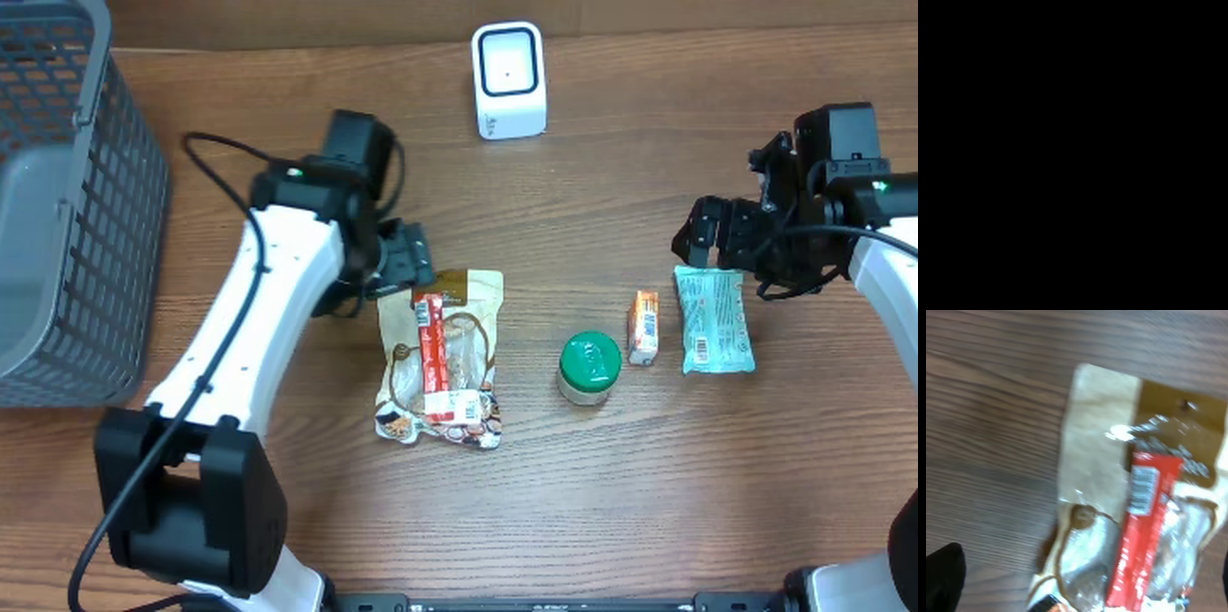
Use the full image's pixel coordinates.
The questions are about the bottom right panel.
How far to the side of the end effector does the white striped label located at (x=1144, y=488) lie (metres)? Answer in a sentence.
Compared with the fingertips, the white striped label located at (x=1144, y=488) sits off to the side by 0.036 m right.
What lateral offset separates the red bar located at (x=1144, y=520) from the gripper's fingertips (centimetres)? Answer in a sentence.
The side offset from the fingertips to the red bar located at (x=1144, y=520) works out to 3.7 cm right.
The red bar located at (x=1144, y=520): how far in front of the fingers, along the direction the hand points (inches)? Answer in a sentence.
The along-axis distance from the fingertips to the red bar located at (x=1144, y=520) works out to 3.1 in.
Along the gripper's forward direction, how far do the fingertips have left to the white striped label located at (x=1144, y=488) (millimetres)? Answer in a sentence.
Projected onto the approach axis, the distance from the fingertips to the white striped label located at (x=1144, y=488) comes to 82 mm.
